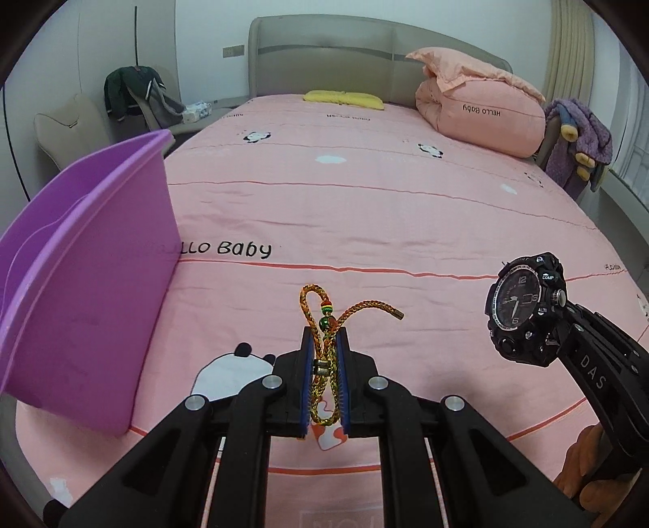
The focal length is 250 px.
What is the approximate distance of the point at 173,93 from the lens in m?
1.024

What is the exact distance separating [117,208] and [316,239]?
270 mm

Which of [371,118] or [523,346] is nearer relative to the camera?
[523,346]

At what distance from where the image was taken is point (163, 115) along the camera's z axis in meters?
0.934

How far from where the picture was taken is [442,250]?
371 millimetres

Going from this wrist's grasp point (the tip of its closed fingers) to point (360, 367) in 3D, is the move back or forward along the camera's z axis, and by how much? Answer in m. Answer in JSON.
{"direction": "back", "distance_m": 0.043}

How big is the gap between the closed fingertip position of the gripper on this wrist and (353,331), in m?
0.142

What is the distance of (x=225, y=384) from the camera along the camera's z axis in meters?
0.213

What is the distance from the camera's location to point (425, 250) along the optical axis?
1.209 ft

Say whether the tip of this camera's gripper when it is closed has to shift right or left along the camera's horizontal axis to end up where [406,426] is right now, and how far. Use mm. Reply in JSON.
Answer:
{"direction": "right", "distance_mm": 22}

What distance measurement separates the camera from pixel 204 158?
58.5 cm

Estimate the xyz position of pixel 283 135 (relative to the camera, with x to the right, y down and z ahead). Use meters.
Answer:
(-0.136, -0.446, 0.720)

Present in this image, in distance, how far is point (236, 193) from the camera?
1.482 ft

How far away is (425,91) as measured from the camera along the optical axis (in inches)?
42.53

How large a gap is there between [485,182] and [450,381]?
642 millimetres

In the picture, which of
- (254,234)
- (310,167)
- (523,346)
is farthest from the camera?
(310,167)

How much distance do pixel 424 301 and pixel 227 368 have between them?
24.6 centimetres

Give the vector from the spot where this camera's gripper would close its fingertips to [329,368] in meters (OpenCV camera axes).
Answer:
(0.003, 0.009, -0.025)

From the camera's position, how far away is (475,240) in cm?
39.8

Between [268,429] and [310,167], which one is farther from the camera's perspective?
[310,167]

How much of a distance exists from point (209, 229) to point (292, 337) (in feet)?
0.785

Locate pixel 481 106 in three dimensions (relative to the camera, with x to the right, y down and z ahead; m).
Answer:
(0.673, -0.705, 0.730)

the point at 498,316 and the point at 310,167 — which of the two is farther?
the point at 310,167

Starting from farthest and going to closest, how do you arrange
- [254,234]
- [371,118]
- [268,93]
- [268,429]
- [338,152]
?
[268,93] → [371,118] → [338,152] → [254,234] → [268,429]

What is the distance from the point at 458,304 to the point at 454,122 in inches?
38.26

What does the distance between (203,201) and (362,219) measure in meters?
0.306

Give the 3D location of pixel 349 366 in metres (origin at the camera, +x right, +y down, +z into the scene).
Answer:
(0.009, 0.035, 0.086)
